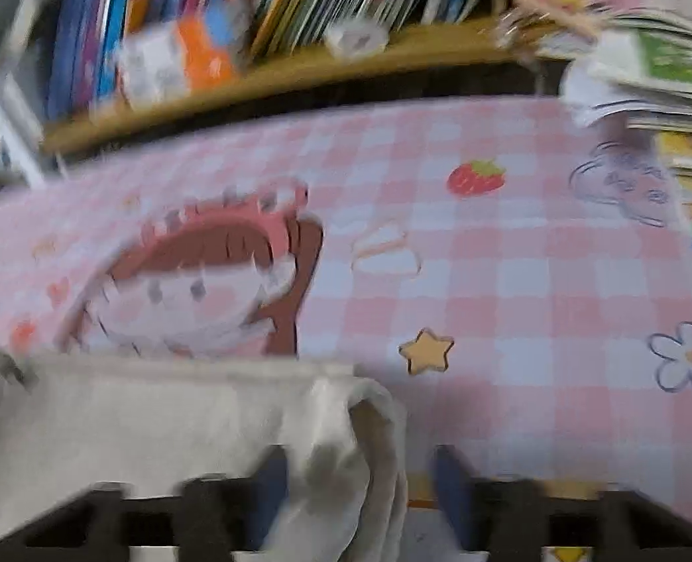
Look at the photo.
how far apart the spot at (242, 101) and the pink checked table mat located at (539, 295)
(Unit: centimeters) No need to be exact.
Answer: 37 cm.
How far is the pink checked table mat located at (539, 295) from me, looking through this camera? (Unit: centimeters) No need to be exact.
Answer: 23 cm.
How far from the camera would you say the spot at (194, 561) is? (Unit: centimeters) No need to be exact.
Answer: 6 cm.
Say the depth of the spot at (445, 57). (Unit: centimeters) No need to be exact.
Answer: 38 cm.
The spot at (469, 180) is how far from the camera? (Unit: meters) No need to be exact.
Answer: 0.31 m.
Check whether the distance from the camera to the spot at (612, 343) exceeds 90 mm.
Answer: Yes.
